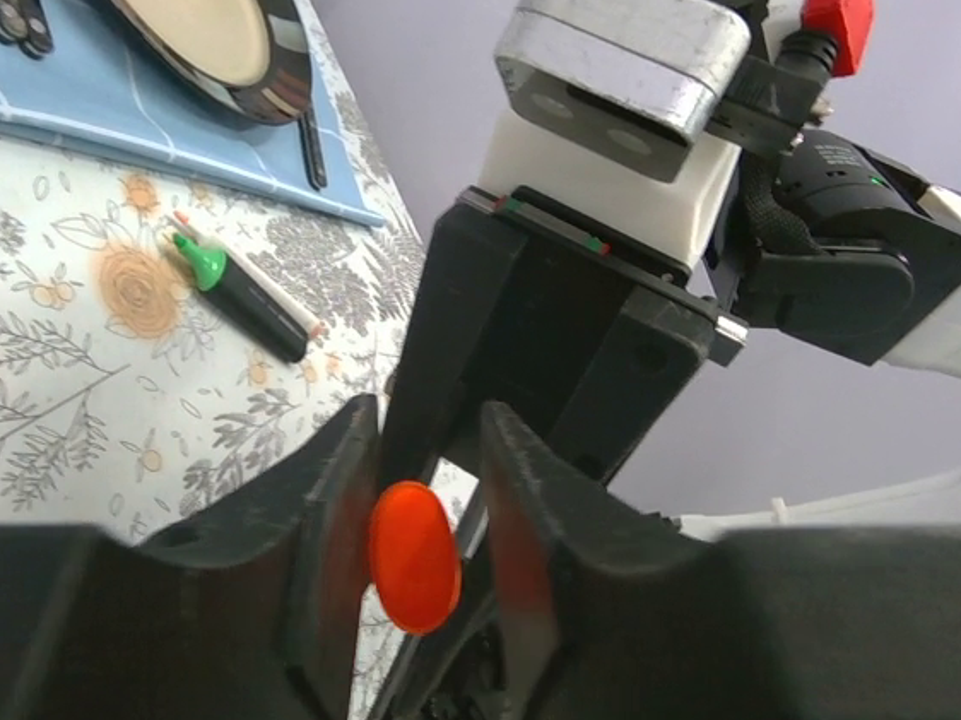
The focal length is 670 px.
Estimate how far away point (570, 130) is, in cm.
14.6
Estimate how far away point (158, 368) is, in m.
0.294
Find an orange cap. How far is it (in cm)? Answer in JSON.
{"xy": [416, 563], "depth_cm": 12.3}
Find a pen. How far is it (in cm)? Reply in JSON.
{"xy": [180, 221], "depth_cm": 33.5}
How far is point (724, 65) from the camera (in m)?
0.115
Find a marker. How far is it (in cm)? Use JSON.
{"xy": [233, 293], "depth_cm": 34.1}
